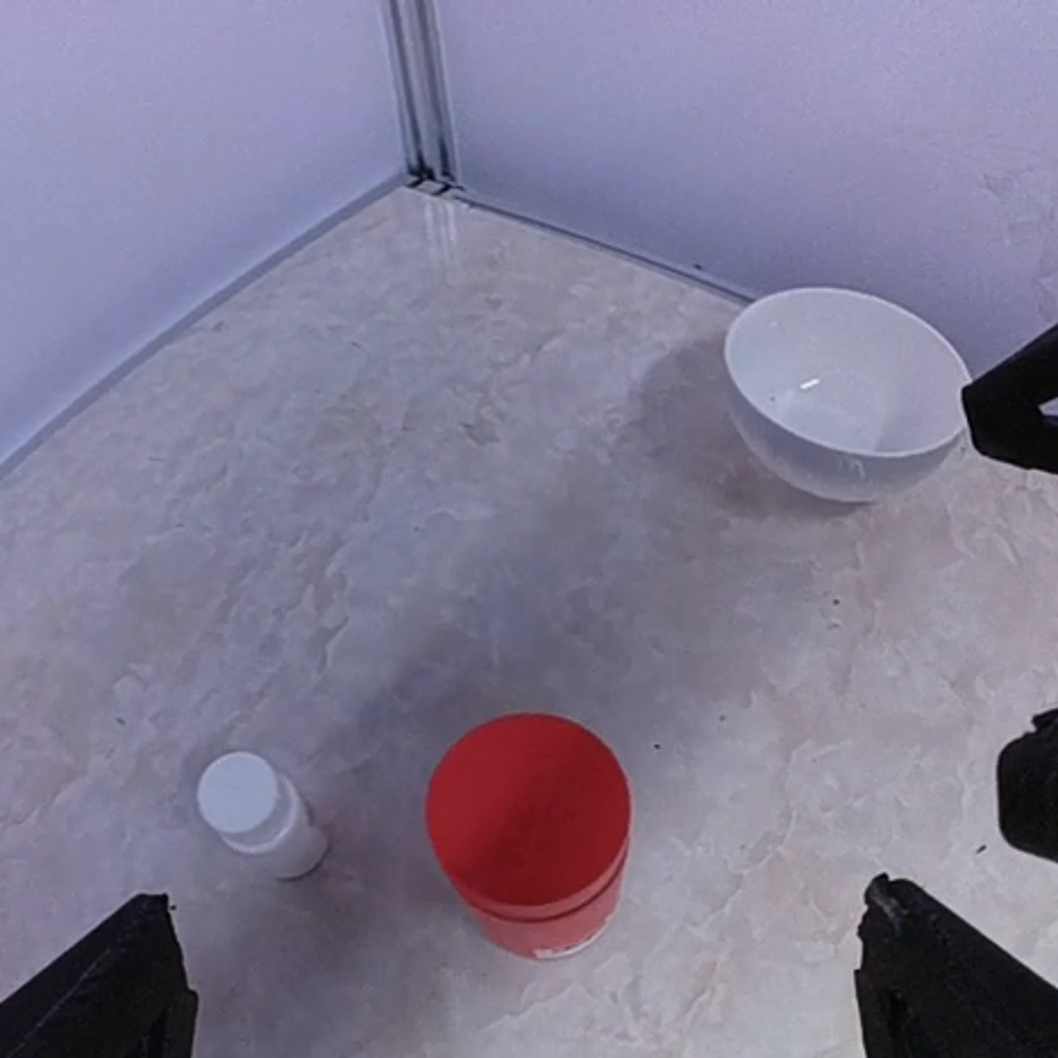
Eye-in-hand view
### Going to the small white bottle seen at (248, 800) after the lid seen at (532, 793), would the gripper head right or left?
left

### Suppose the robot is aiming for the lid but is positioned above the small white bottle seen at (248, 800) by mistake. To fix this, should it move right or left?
right

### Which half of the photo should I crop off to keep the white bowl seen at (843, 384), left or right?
left

